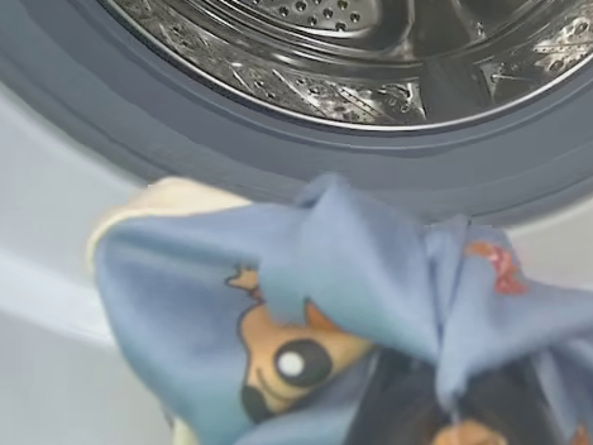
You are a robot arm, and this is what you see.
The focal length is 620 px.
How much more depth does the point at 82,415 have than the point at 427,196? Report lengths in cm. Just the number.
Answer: 7.1
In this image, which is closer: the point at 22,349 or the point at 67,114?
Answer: point at 67,114
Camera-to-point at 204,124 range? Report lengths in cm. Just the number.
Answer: 27.1
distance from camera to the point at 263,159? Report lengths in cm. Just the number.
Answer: 26.9
